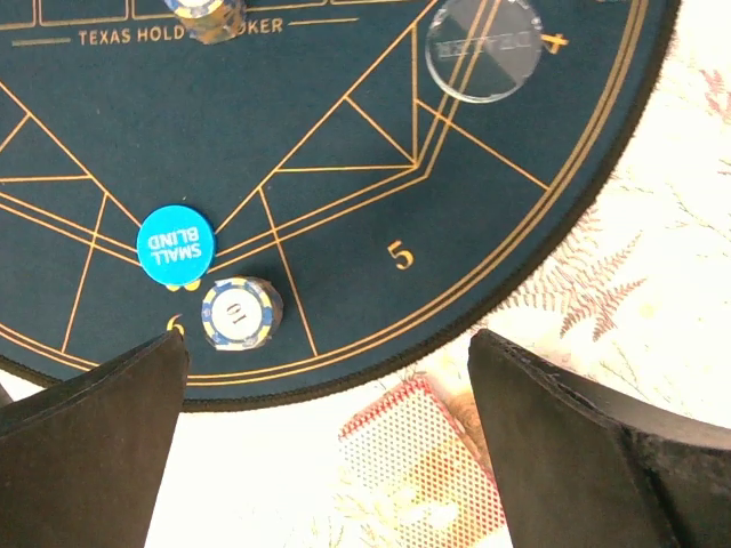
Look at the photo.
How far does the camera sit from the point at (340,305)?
30.0 cm.
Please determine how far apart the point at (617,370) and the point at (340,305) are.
16.7 cm.
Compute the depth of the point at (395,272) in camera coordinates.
29.8 cm.
